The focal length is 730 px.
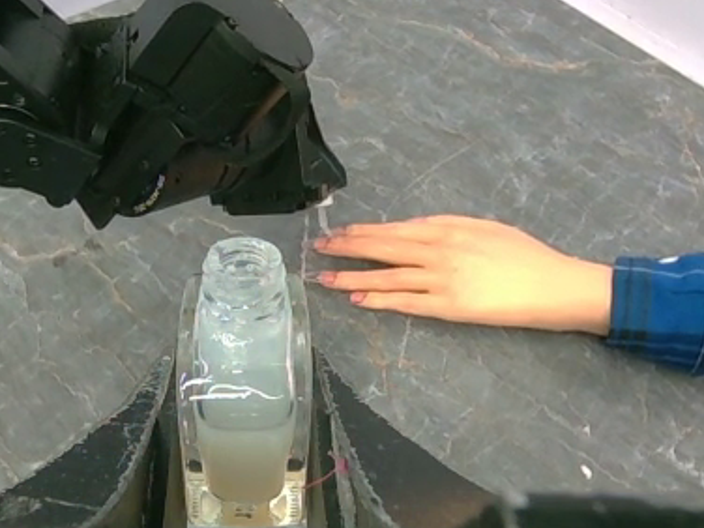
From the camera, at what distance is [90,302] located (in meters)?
0.487

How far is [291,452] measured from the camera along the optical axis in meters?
0.116

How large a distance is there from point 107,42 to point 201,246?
0.214m

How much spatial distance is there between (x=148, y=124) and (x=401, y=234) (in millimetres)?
235

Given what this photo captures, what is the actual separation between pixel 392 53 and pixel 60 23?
1.311 ft

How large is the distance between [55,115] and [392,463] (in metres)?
0.254

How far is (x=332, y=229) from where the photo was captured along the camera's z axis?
21.35 inches

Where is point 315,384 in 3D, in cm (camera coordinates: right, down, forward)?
(-0.7, 2.2, 13.4)

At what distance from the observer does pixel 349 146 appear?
0.598 m

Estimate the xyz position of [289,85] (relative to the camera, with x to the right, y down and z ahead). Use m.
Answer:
(-0.027, -0.077, 0.314)

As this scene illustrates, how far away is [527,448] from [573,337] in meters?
0.089

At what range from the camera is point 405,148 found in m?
0.601

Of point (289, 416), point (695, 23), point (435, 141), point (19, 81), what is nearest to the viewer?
point (289, 416)

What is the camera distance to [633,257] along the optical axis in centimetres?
49.4

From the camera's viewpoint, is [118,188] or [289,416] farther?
[118,188]

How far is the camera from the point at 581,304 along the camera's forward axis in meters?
0.469

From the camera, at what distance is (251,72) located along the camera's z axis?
30.4 centimetres

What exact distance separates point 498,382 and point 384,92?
0.287m

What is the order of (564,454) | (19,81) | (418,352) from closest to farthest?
1. (19,81)
2. (564,454)
3. (418,352)

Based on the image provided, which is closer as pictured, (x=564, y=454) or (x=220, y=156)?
(x=220, y=156)

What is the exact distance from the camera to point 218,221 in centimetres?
53.9

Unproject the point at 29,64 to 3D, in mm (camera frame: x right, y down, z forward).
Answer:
(-133, -83, 289)

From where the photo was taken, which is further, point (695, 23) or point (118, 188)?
point (695, 23)
